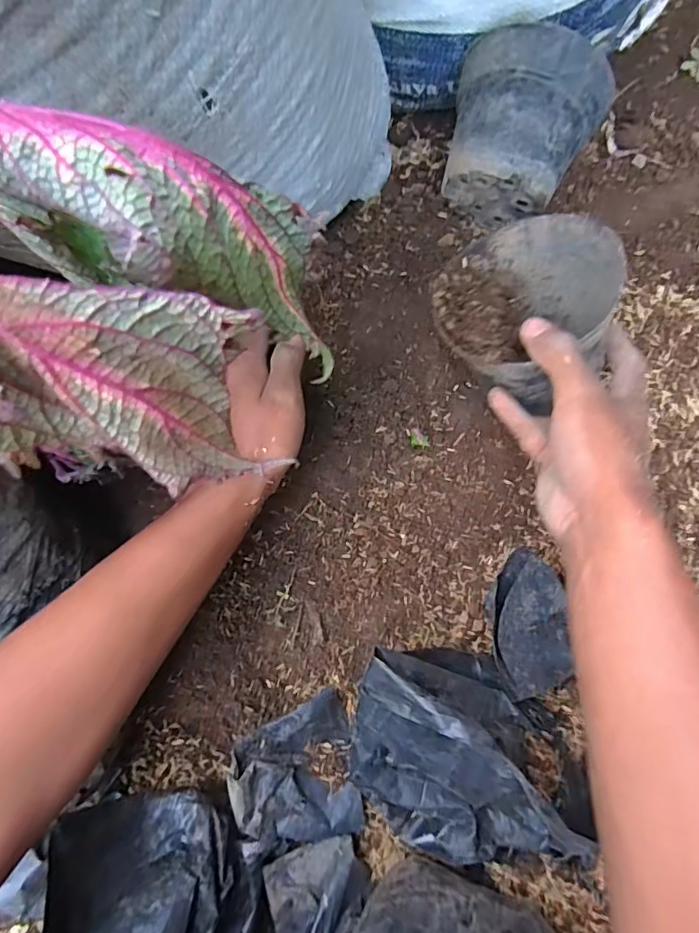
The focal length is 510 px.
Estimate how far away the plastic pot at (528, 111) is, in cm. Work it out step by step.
Edges: (520, 24), (520, 218)
Real span ≈ 16.2 cm
Apparent span = 218 − 24 = 194 px
Depth = focal length × real span ÷ apparent span = 510 × 16.2 ÷ 194 = 42.6 cm
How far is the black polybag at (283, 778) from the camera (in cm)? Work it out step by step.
Edges: (319, 692), (358, 833)
Real span ≈ 10.5 cm
Apparent span = √((358 − 319)² + (833 − 692)²) = 146 px
Depth = focal length × real span ÷ apparent span = 510 × 10.5 ÷ 146 = 36.7 cm
